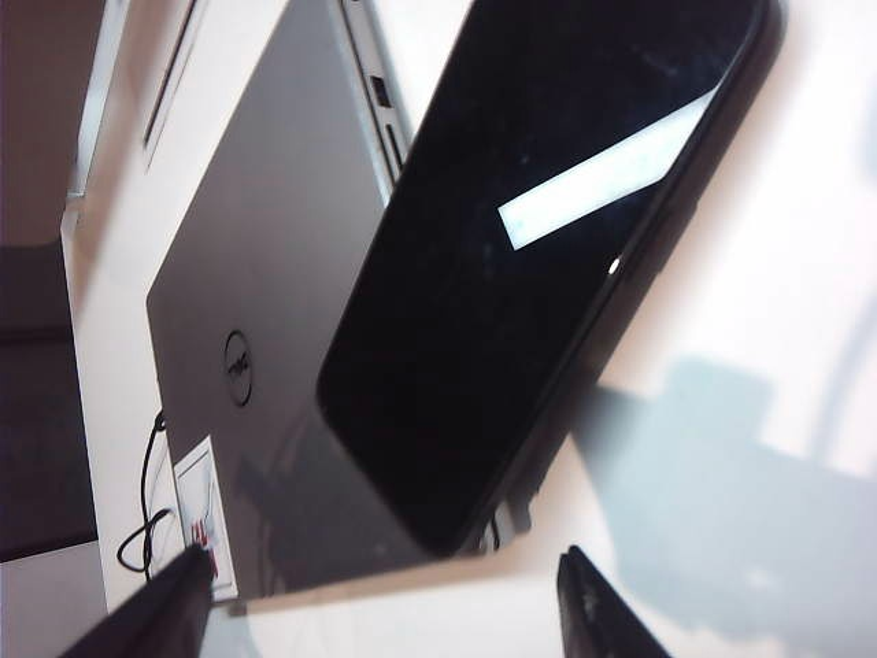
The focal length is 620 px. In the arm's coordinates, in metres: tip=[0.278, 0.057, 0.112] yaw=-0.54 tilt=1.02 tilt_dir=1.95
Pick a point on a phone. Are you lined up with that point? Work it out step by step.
Phone: at (583, 119)
Where the gripper would land, going straight down: (691, 490)
Offset right in the picture ≈ -0.021 m
Offset up in the picture ≈ 0.088 m
Picture right, in the arm's axes = (cos(yaw), sin(yaw)) = (cos(-0.54), sin(-0.54)) = (0.858, -0.514)
Picture up, in the arm's axes = (-sin(yaw), cos(yaw)) = (0.514, 0.858)
Move = offset right · picture right + offset up · picture up = -0.021 · (0.858, -0.514) + 0.088 · (0.514, 0.858) = (0.027, 0.086) m
Target = tip + move = (0.278, 0.057) + (0.027, 0.086) = (0.305, 0.143) m
Length of the move = √(0.027² + 0.086²) = 0.090 m
Lined up (within 0.02 m)? 0.090 ≥ 0.02, so no
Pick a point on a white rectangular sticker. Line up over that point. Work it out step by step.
White rectangular sticker: at (202, 517)
Where the gripper would land, going straight down: (691, 490)
Offset right in the picture ≈ -0.322 m
Offset up in the picture ≈ -0.087 m
Picture right, in the arm's axes = (cos(yaw), sin(yaw)) = (cos(-0.54), sin(-0.54)) = (0.858, -0.514)
Picture up, in the arm's axes = (-sin(yaw), cos(yaw)) = (0.514, 0.858)
Move = offset right · picture right + offset up · picture up = -0.322 · (0.858, -0.514) + (-0.087) · (0.514, 0.858) = (-0.321, 0.091) m
Target = tip + move = (0.278, 0.057) + (-0.321, 0.091) = (-0.043, 0.148) m
Length of the move = √((-0.321)² + 0.091²) = 0.334 m
Lined up to begin with (within 0.02 m)? 0.334 ≥ 0.02, so no
